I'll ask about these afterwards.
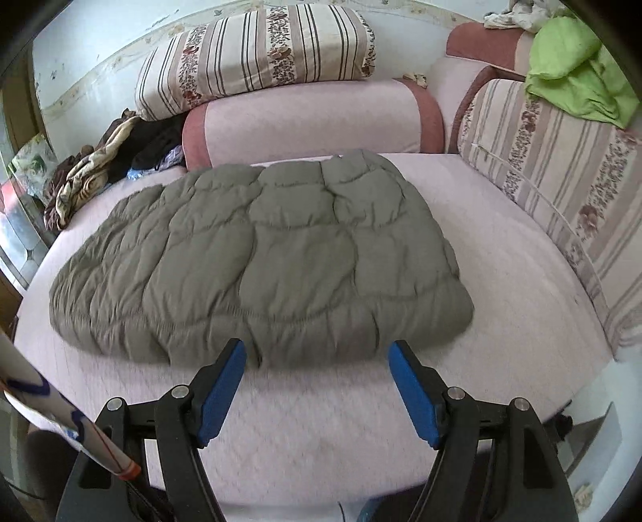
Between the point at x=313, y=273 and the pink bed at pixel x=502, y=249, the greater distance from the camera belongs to the pink bed at pixel x=502, y=249.
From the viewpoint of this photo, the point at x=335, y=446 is 18.0 cm away.
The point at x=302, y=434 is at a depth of 18.7 cm.
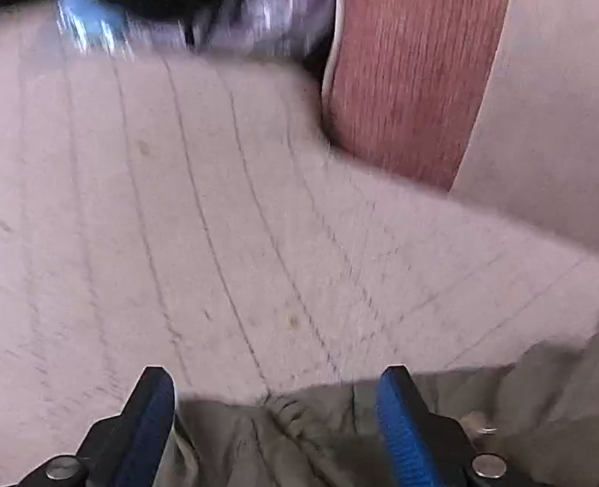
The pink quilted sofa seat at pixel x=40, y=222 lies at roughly 23.1 cm from the camera.
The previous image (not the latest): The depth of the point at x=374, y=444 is 18.0 cm.
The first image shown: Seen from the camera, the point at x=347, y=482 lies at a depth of 16.0 cm.
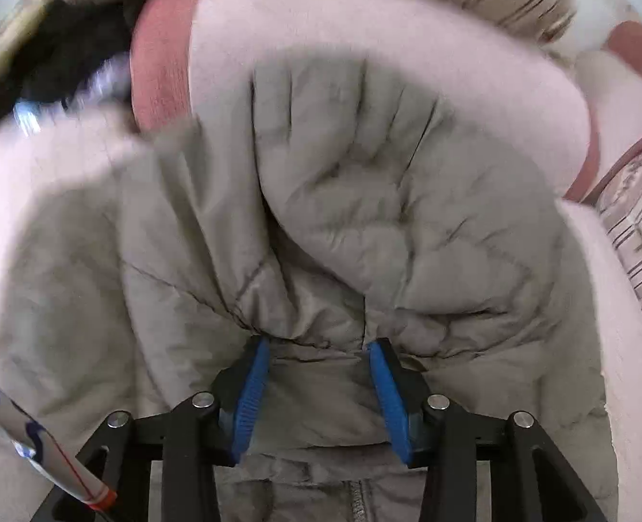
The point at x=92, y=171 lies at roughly 25.4 cm from the camera.
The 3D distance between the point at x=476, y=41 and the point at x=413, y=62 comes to 11.3 cm.
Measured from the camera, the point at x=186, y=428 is 5.9 cm away.
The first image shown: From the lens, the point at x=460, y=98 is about 51.0 cm away.
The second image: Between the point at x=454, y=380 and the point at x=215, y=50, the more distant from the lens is the point at x=215, y=50.
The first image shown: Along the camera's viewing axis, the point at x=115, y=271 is 20.3 cm out.
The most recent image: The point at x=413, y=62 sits 26.8 cm from the camera.
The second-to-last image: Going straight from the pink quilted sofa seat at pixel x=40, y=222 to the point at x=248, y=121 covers 14.9 cm.
